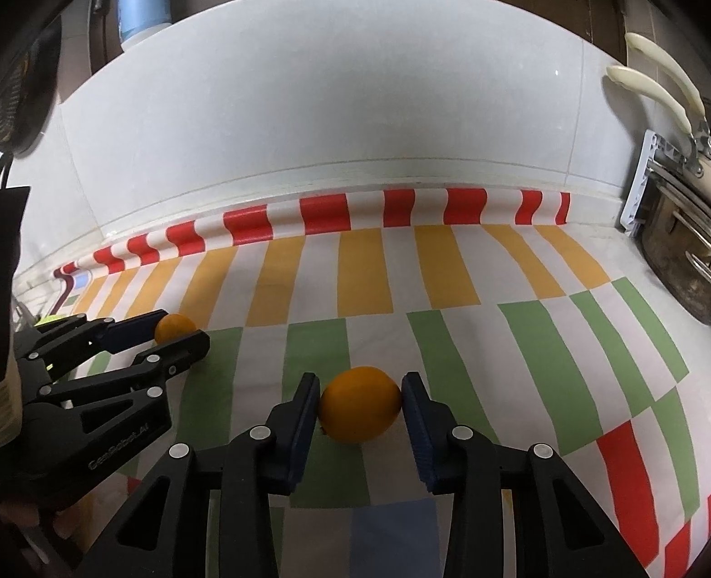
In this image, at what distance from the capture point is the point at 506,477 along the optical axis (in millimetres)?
55

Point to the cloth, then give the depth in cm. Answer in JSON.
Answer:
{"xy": [447, 274], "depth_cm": 21.0}

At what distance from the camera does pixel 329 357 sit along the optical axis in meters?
0.162

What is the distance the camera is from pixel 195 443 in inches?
4.74

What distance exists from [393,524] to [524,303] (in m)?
0.171

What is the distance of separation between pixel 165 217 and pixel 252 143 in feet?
0.424

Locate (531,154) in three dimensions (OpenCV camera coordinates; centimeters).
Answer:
(18.9, -15.0, 23.6)

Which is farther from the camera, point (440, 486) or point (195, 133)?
point (195, 133)

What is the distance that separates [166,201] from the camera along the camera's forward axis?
24.4 cm

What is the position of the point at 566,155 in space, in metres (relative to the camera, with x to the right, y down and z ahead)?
(0.246, -0.161, 0.231)

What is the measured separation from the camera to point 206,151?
0.715ft

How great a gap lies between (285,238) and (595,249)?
0.330 m

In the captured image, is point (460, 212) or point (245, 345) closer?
point (245, 345)

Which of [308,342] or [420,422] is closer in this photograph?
[420,422]

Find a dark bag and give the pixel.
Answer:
[7, 237]

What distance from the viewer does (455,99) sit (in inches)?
7.97

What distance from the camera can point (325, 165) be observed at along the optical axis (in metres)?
0.243

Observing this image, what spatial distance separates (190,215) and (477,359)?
0.283 metres

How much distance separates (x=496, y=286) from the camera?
196 millimetres
